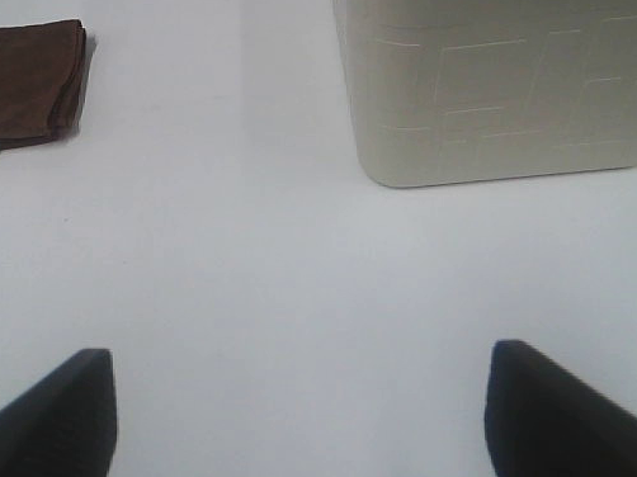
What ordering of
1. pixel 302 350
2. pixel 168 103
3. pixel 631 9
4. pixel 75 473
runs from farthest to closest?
pixel 168 103
pixel 302 350
pixel 631 9
pixel 75 473

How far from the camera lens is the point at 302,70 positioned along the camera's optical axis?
21.83 inches

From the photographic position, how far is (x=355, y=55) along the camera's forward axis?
38.5cm

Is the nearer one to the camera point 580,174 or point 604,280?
point 604,280

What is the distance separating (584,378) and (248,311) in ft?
0.669

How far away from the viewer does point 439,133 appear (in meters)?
0.414

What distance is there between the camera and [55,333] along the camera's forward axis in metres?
0.404

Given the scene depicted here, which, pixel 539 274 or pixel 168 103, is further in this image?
pixel 168 103

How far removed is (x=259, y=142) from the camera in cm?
50.2

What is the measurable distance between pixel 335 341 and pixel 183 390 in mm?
96

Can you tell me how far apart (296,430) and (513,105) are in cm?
23.5

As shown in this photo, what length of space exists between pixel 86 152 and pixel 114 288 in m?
0.137

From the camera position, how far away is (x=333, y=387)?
14.84 inches

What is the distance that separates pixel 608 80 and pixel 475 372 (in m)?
0.190

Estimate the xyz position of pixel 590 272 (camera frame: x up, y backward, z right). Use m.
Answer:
(-0.022, -0.420, 0.175)

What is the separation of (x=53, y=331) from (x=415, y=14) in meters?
0.291

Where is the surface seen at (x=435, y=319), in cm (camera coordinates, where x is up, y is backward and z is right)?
(-5.0, -40.2, 7.3)

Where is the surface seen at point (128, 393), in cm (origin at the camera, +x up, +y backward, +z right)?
(-9.3, -37.8, -11.3)

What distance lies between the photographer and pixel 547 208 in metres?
0.452

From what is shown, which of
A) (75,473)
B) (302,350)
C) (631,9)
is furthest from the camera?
(302,350)

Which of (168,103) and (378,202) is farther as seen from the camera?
(168,103)

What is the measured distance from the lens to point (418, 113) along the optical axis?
0.395 meters

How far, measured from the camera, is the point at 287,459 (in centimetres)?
35.2
